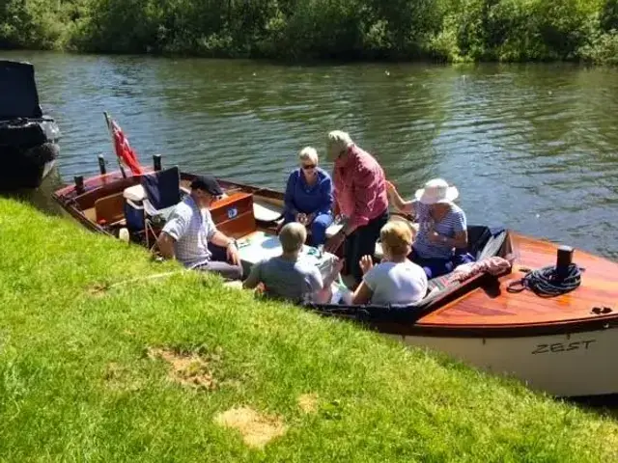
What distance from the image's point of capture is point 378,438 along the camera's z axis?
14.5 ft

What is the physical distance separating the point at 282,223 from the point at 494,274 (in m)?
3.20

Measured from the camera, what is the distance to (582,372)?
259 inches

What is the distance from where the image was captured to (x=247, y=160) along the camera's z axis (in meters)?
19.0

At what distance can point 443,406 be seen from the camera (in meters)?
4.96

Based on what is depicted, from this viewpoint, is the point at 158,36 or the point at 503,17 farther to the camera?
the point at 158,36

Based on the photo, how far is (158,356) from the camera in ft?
17.0

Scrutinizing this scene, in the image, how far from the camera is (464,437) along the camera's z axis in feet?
14.9

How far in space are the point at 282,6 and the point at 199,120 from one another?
25886 mm

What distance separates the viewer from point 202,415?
4.52m

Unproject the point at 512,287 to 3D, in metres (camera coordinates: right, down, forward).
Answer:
(1.92, 0.53, 7.14)

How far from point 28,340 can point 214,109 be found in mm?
21924

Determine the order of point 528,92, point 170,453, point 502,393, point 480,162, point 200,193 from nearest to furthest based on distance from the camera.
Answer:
1. point 170,453
2. point 502,393
3. point 200,193
4. point 480,162
5. point 528,92

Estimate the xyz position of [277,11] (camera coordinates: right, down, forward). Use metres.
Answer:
(-1.98, -13.92, 47.62)

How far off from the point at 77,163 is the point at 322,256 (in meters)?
13.0

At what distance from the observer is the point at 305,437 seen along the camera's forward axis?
14.3 feet

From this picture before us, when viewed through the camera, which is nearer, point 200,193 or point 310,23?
point 200,193

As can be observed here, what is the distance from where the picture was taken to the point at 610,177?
16.5m

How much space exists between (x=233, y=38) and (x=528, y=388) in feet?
141

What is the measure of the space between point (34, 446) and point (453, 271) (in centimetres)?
460

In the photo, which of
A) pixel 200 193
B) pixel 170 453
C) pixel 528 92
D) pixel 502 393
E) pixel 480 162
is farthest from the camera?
pixel 528 92

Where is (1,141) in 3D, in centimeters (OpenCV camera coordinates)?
(-634, -186, 1555)

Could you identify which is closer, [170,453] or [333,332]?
[170,453]
